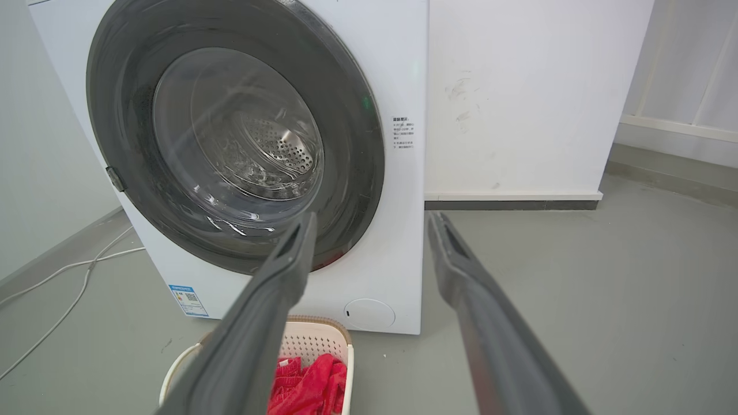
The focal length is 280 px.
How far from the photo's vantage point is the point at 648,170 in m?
1.197

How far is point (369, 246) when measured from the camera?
0.535 metres

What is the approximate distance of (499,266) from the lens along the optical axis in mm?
862

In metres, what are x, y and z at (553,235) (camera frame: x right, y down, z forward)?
(0.637, 0.100, 0.959)

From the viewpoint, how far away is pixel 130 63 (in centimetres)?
40.3

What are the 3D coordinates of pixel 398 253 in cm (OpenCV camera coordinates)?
(6.0, 8.8, 53.3)

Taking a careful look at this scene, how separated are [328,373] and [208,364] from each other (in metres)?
0.558

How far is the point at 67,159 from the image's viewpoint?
3.476ft

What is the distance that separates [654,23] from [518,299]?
4.270 ft

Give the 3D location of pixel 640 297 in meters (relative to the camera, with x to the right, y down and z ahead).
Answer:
(0.718, 0.238, 0.713)

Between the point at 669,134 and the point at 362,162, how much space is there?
170.0cm

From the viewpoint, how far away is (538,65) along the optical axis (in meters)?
0.853

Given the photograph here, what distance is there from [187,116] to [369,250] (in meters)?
0.405

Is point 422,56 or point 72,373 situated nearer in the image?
point 422,56

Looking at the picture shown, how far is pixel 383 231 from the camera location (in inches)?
20.11

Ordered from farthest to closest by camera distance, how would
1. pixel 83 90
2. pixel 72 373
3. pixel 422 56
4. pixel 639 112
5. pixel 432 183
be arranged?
pixel 639 112, pixel 432 183, pixel 72 373, pixel 83 90, pixel 422 56

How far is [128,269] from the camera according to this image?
3.283ft

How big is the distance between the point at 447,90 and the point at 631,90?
991mm

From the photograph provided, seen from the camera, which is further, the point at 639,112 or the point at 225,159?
the point at 639,112

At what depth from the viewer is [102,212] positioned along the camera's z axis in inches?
47.38

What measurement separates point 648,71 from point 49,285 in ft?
8.287

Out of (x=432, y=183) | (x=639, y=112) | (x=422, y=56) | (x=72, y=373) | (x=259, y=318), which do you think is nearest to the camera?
(x=259, y=318)

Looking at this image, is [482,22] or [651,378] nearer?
[651,378]
